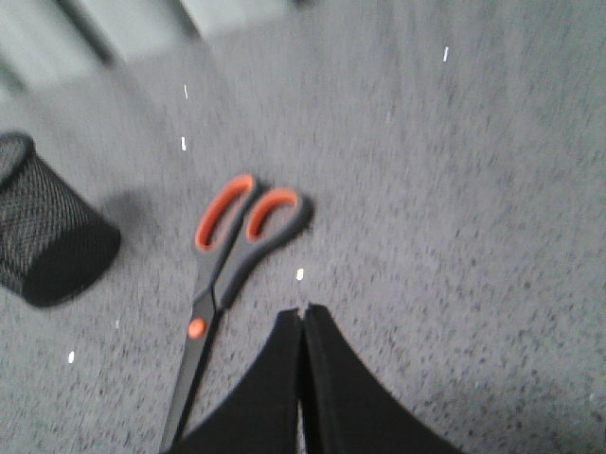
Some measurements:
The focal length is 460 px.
Find the bin. Give the pixel, then the depth in m.
(43, 232), 0.30 m
please estimate depth for the scissors at (220, 274)
[m] No need to be exact.
0.28 m.
